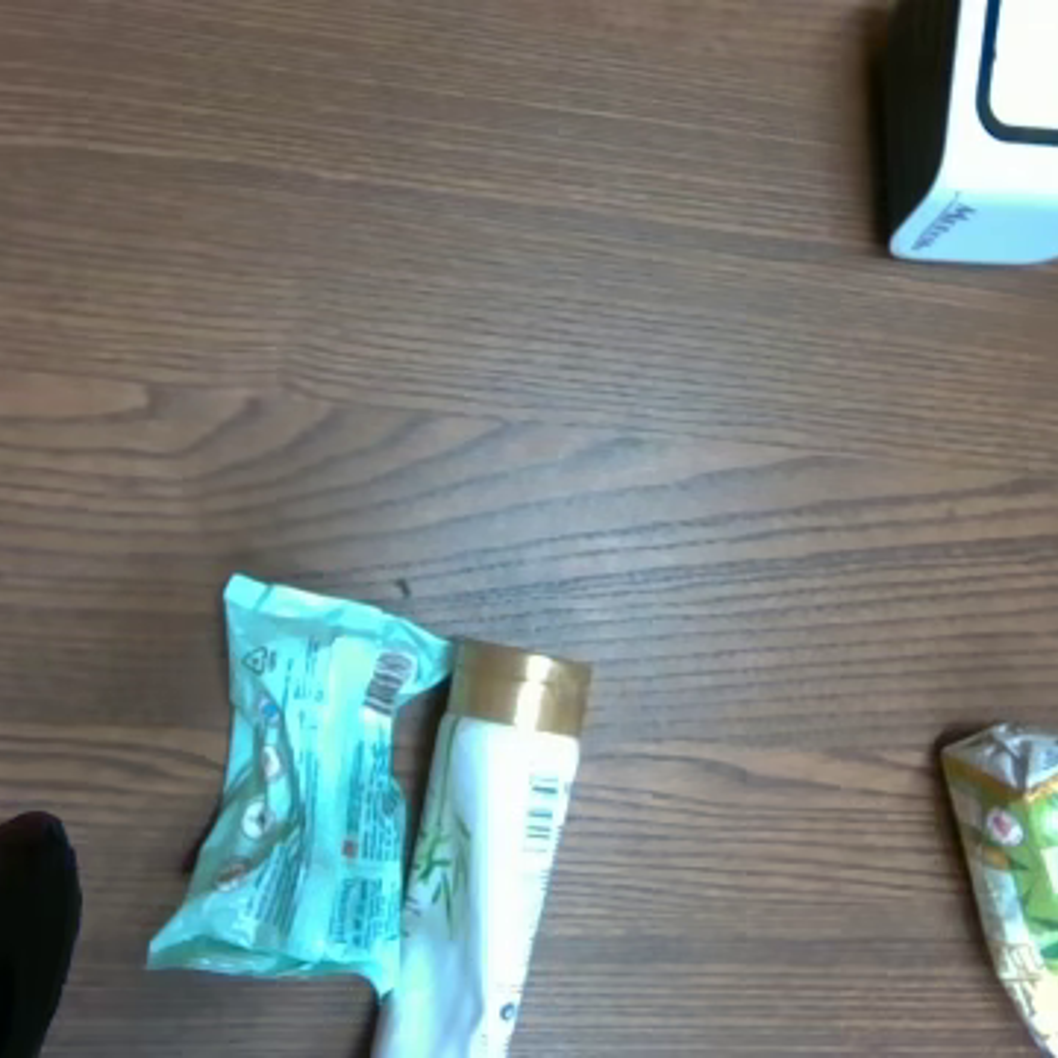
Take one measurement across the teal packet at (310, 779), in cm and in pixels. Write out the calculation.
True span ≈ 12.2 cm
Edges: (269, 975), (348, 604)
Apparent span = sqrt((348 - 269)^2 + (975 - 604)^2) = 379 px
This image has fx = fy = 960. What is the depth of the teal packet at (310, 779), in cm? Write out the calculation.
Depth = focal length * true span / apparent span = 960 * 12.2 / 379 = 30.9 cm
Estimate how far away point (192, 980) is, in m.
0.077
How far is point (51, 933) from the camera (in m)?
0.089
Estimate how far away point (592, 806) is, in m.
0.360
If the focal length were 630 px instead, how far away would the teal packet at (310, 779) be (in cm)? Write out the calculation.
Depth = focal length * true span / apparent span = 630 * 12.2 / 379 = 20.3 cm
